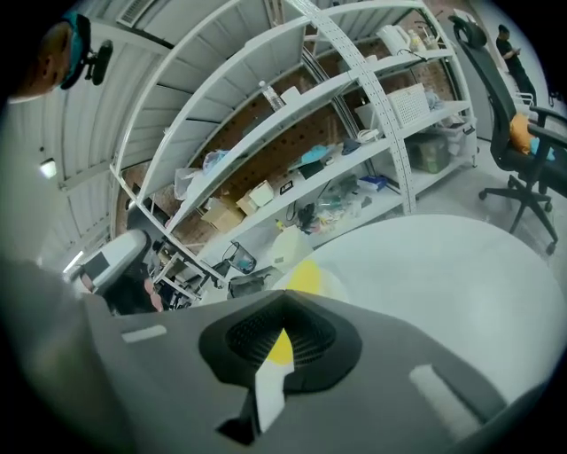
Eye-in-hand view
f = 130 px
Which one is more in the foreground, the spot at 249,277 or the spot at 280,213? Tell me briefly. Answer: The spot at 249,277, it seems.
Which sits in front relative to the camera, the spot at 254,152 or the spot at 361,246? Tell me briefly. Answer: The spot at 361,246, it seems.
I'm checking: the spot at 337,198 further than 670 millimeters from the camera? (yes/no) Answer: Yes
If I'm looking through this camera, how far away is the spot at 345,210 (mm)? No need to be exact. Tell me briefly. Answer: Maybe 1001 millimeters.
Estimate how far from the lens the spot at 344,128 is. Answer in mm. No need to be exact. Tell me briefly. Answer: 1039 millimeters.
